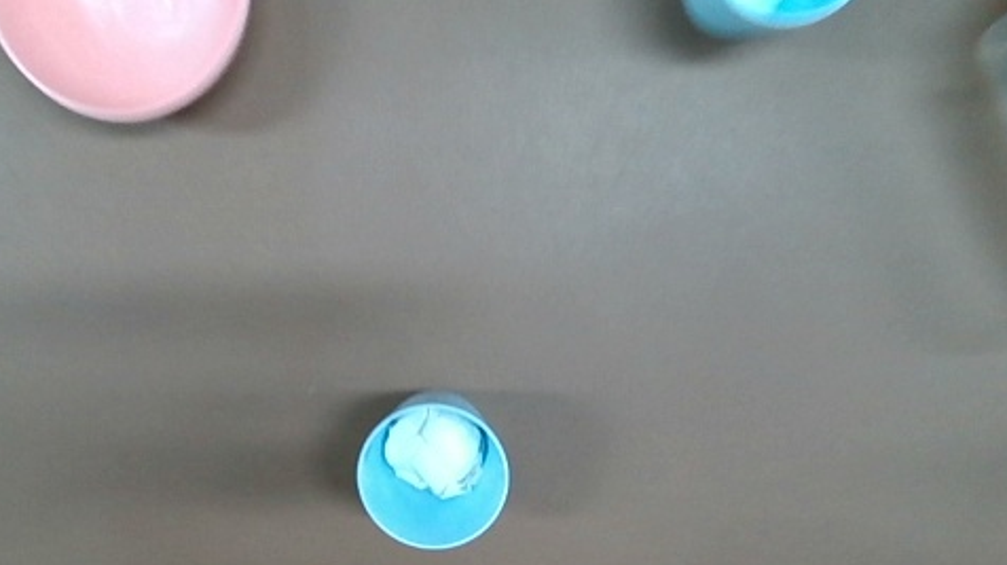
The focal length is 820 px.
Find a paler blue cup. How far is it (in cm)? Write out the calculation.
Position in the image: (422, 519)
Edges: (377, 525), (490, 426)
Size in the image = √((490 - 377)² + (525 - 426)²) = 150 px
Actual size ≈ 8.6 cm
Depth = focal length × actual size / size in the image = 820 × 8.6 / 150 = 47.0 cm
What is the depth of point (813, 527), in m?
0.48
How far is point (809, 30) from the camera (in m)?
0.42
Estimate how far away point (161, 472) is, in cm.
50.3
